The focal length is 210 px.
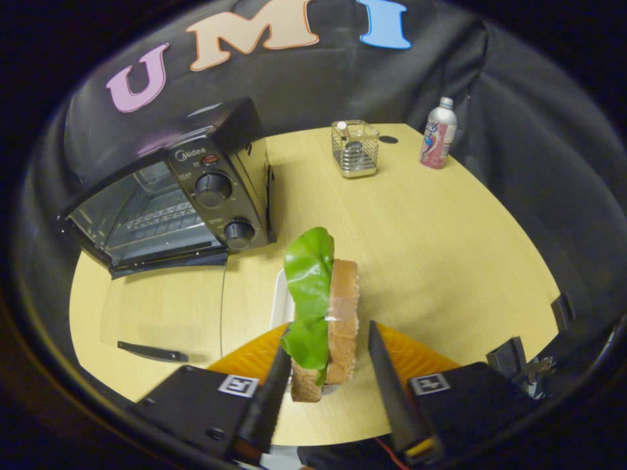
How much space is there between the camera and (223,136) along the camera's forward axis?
0.164 m

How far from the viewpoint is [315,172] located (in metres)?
0.426

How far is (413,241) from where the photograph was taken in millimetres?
287

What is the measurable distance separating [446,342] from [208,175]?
0.315m

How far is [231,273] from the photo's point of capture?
28.2cm

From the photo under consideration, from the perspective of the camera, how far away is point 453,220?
0.308 metres

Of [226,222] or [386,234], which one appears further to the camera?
[386,234]

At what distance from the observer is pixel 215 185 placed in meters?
0.178

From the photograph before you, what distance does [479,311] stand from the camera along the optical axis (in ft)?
0.632

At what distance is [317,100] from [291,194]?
15.19 inches

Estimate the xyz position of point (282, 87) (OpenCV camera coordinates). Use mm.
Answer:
(-102, -473, 457)

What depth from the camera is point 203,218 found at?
0.214 m

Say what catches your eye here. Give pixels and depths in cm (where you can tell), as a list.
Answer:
- white plate [281, 301]: 23.1 cm
- pink bottle [437, 134]: 32.9 cm
- wire basket [355, 149]
- green lettuce leaf [308, 294]
- black toaster oven [174, 188]
- wooden table [435, 248]: 27.4 cm

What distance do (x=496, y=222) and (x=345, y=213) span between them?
11.69 inches

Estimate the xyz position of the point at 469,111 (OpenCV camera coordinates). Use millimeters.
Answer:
(566, -557, 506)

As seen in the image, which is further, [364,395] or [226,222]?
[226,222]

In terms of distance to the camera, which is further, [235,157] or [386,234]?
[386,234]

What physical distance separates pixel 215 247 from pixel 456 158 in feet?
3.032
